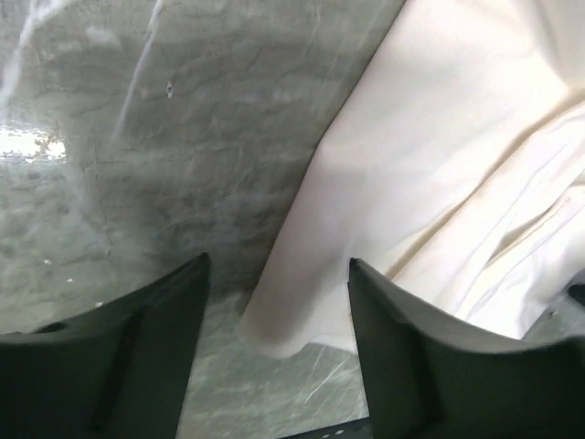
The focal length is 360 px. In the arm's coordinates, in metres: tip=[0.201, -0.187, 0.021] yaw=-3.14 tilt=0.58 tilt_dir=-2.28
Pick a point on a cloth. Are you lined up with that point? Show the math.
Cloth: pixel (445, 177)
Spot straight below the gripper: (266, 249)
Gap right in the picture ≈ 0.091 m
Gap up in the picture ≈ 0.025 m
Picture right, in the arm's axes = (cos(yaw), sin(yaw)) = (cos(-3.14), sin(-3.14)) = (-1.000, -0.002)
Picture up, in the arm's axes = (-sin(yaw), cos(yaw)) = (0.002, -1.000)
Move = gap right × picture right + gap up × picture up = 0.091 × (-1.000, -0.002) + 0.025 × (0.002, -1.000) = (-0.091, -0.025) m
Target = tip + move = (0.201, -0.187) + (-0.091, -0.025) = (0.110, -0.212) m
Distance to move = √((-0.091)² + (-0.025)²) = 0.094 m
Lined up (within 0.02 m)? 0.094 ≥ 0.02, so no
